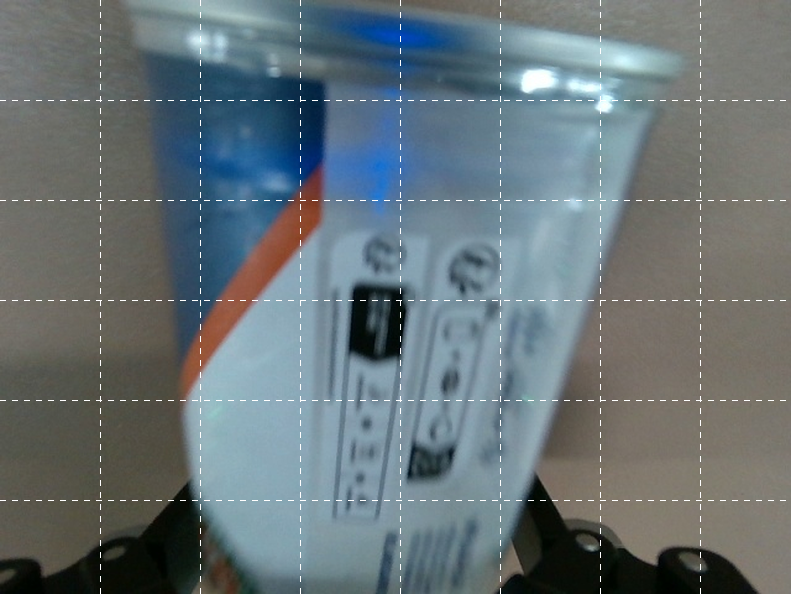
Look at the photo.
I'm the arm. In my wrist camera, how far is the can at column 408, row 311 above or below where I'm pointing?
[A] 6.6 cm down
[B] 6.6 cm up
B
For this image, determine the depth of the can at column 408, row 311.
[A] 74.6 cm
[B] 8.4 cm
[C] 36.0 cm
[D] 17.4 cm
B
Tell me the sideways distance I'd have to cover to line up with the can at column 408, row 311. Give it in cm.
1.2 cm to the right
